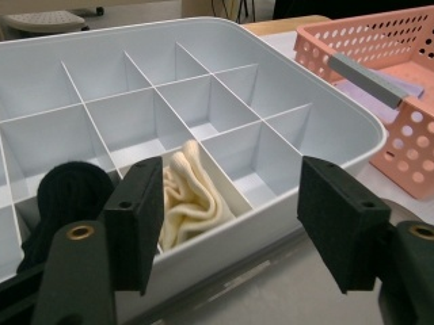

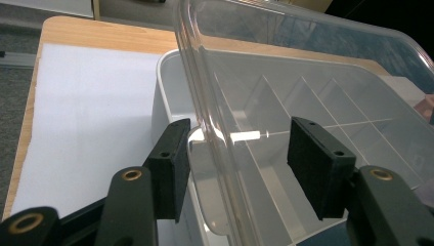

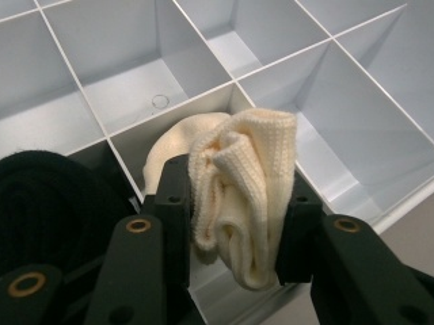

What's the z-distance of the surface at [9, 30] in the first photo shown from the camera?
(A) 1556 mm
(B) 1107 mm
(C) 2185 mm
A
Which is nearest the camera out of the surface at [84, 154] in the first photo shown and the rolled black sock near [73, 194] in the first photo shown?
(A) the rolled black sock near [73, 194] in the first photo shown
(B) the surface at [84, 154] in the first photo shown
A
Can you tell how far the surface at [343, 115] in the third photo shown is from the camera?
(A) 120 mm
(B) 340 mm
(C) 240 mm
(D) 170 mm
D
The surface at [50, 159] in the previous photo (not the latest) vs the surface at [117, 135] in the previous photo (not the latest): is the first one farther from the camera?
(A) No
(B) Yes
A
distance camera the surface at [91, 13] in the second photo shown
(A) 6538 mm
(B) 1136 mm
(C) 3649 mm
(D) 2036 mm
B
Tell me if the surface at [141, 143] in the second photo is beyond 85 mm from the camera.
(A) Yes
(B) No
A
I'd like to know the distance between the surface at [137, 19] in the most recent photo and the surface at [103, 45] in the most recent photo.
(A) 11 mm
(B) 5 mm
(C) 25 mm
C
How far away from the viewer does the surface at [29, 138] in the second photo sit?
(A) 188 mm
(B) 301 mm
A
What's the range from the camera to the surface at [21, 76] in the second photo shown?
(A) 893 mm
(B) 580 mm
A
